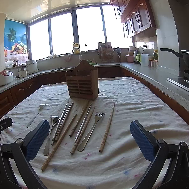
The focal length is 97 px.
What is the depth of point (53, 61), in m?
2.011
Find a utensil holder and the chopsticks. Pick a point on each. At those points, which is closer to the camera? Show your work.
Utensil holder: at (82, 82), depth: about 43.7 cm
Chopsticks: at (107, 127), depth: about 26.3 cm
Compare the depths: 26.3 < 43.7
Closer to the camera: chopsticks
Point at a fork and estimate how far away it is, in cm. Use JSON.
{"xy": [97, 118], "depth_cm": 31.0}
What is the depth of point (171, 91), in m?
0.306
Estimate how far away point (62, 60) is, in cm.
197.8
